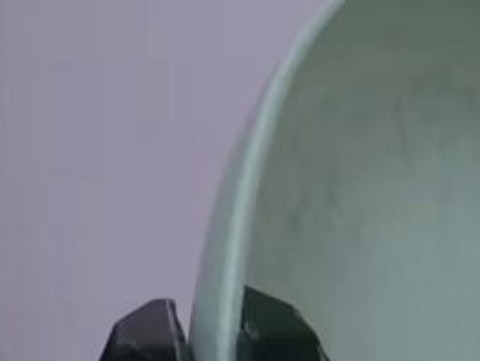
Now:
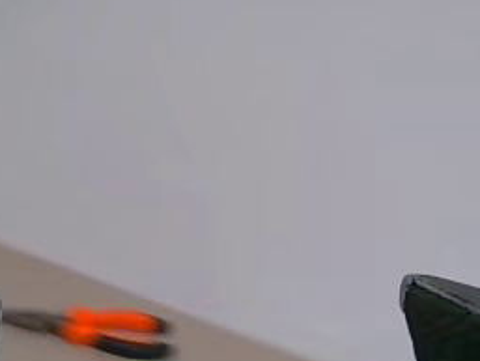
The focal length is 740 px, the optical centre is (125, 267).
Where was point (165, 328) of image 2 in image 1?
out of view
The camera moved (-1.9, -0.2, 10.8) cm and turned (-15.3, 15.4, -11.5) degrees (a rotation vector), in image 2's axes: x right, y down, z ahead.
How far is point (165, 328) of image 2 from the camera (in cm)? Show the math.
Same point in image 1: out of view, so can't triangulate
Depth ≈ 67.4 cm
